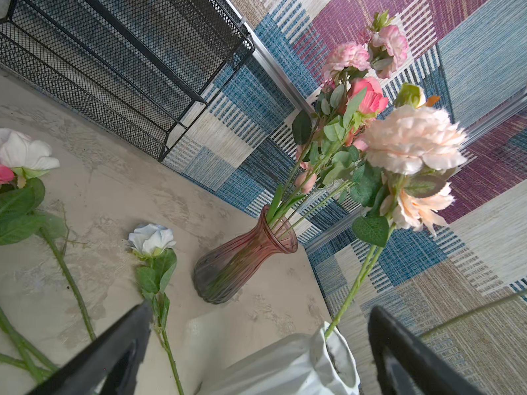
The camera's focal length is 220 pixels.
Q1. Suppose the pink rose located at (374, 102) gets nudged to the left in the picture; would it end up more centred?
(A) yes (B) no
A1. (A)

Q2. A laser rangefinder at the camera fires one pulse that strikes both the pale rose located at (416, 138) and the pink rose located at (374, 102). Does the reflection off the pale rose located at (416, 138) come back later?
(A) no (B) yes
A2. (A)

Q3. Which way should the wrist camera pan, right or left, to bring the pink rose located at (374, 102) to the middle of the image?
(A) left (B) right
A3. (B)

